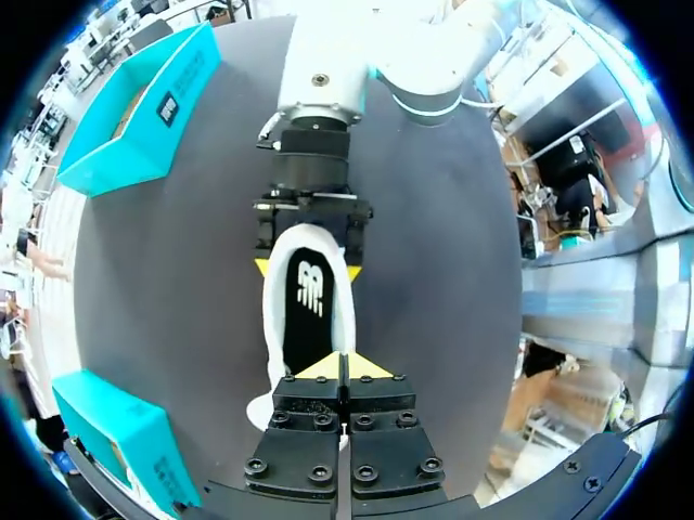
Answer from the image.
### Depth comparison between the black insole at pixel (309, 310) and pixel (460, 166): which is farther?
Pixel (460, 166) is deeper.

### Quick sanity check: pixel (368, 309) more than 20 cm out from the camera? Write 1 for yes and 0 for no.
1

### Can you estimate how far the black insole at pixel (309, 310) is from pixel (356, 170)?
Around 21.2 cm, point to point.

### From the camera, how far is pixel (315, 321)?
About 25.6 cm.

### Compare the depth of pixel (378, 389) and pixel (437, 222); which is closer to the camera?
It looks like pixel (378, 389) is nearer.

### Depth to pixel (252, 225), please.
29.9 cm or so.

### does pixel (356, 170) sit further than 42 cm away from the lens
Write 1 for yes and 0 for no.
0

